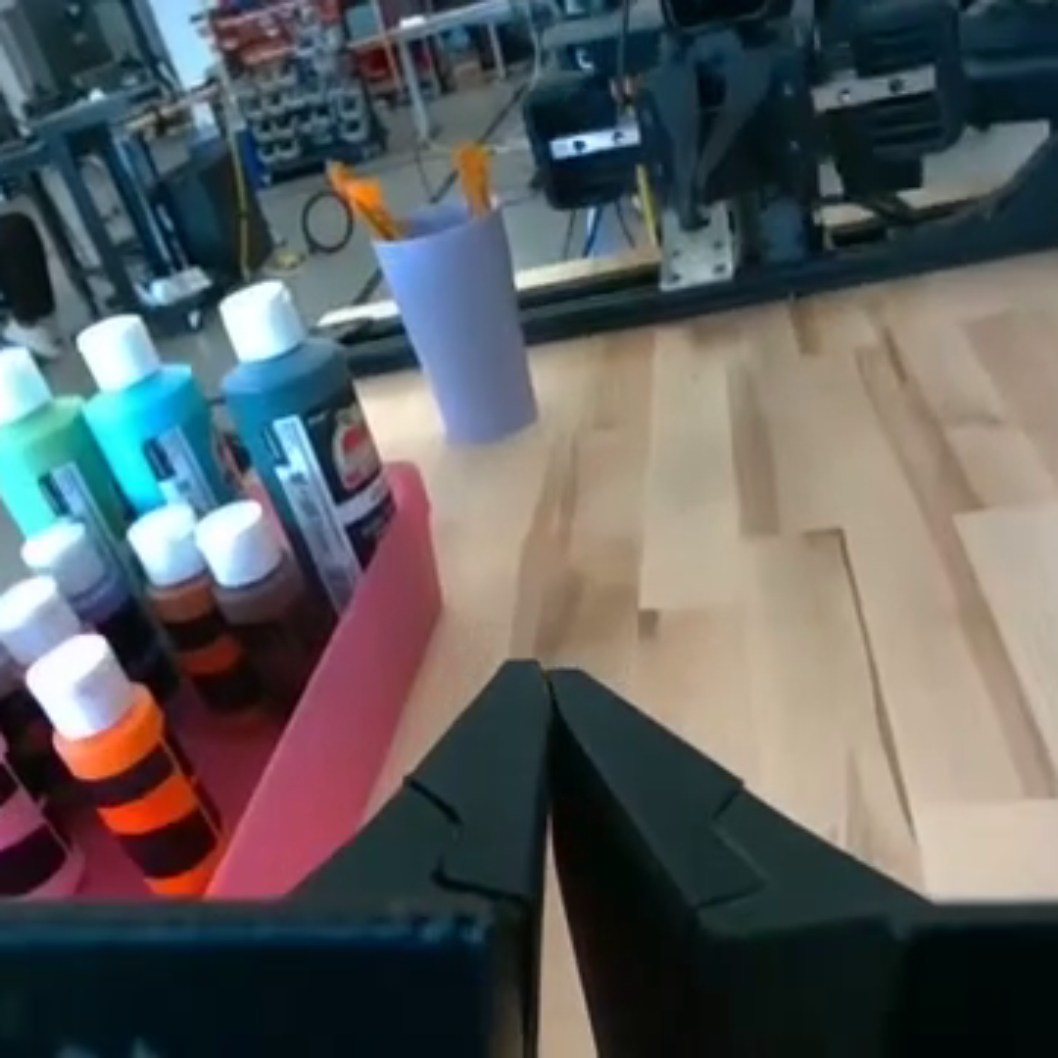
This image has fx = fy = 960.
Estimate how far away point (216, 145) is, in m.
4.286
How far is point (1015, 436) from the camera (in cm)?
43.5
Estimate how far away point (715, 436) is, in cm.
51.3
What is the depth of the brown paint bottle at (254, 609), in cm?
36.1
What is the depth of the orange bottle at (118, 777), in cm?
30.6
